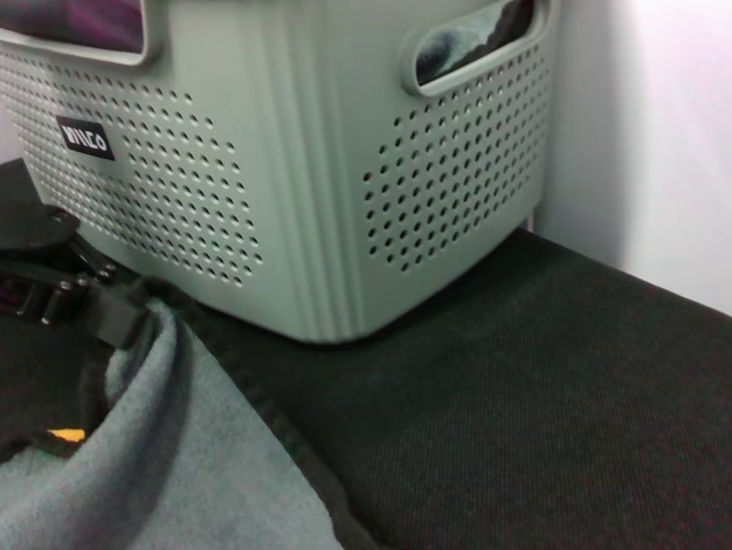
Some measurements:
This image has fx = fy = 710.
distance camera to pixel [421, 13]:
11.7 inches
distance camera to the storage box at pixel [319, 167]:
11.9 inches
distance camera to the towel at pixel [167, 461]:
11.8 inches
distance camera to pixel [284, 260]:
13.4 inches
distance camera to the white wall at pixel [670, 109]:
16.1 inches
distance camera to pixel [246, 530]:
10.8 inches
